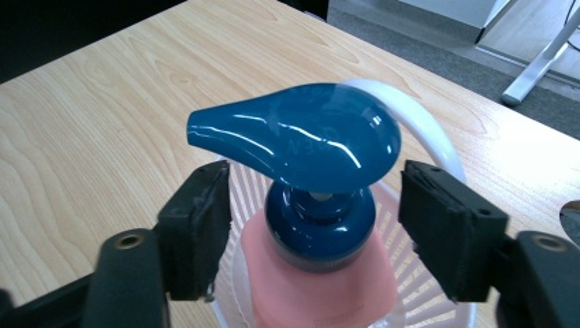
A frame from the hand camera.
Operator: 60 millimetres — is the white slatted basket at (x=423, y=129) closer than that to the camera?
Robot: No.
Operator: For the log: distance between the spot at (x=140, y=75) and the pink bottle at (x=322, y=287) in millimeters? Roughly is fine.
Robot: 349
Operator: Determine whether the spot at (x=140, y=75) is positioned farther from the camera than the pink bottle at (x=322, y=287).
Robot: Yes.
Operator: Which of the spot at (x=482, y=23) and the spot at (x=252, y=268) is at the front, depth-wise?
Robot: spot at (x=252, y=268)
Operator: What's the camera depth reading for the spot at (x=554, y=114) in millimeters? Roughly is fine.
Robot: 1092
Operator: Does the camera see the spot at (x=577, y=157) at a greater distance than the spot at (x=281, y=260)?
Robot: Yes.
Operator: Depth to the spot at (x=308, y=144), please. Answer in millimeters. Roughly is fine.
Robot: 64
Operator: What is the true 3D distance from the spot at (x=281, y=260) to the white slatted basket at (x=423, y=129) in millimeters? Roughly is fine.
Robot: 68
